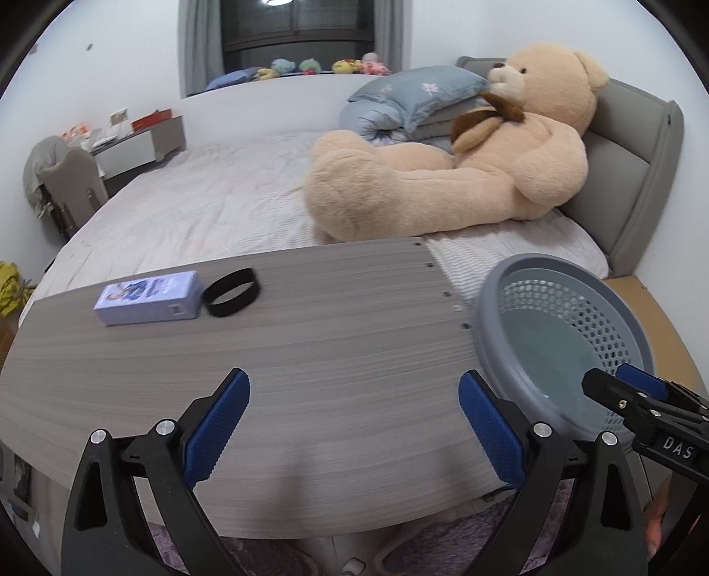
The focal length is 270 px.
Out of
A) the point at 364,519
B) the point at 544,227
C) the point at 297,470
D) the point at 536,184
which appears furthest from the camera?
the point at 544,227

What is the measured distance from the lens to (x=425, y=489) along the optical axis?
14.6cm

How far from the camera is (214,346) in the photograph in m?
0.229

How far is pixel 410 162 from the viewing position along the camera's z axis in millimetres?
696

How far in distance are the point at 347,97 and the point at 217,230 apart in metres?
1.373

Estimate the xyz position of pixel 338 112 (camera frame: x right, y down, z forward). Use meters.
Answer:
(-0.105, -1.159, 1.422)

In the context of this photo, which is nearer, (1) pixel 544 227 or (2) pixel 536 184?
(2) pixel 536 184

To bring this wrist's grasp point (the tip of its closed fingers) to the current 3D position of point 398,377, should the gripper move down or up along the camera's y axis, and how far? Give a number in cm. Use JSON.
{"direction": "down", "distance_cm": 3.1}

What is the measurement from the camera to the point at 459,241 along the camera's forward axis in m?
0.559

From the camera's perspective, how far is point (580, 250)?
576 millimetres

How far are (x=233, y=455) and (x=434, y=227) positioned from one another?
1.703 feet

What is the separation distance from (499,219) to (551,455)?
0.647 meters

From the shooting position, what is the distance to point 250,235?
0.552 m

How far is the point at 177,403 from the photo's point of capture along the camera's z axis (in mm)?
183

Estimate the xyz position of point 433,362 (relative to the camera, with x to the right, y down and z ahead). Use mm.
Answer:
(68, 56, 223)

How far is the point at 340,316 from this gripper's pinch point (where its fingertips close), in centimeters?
13.1

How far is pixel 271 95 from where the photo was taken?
127.6 centimetres

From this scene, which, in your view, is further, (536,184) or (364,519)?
(536,184)

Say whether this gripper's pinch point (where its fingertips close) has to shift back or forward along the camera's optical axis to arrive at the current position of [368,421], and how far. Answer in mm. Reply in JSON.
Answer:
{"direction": "forward", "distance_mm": 55}

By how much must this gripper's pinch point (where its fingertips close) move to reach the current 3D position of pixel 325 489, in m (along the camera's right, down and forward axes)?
(-0.019, 0.094, 0.017)

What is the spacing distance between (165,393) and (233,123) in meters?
1.754

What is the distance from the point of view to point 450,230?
0.560 meters

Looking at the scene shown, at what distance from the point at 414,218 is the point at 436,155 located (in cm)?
39.3

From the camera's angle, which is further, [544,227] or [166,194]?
[166,194]

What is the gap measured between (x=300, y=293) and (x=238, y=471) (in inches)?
7.27

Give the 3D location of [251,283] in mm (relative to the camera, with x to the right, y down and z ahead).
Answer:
(-106, -13, 265)

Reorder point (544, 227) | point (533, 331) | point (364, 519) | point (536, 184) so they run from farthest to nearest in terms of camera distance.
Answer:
point (544, 227) > point (536, 184) > point (533, 331) > point (364, 519)
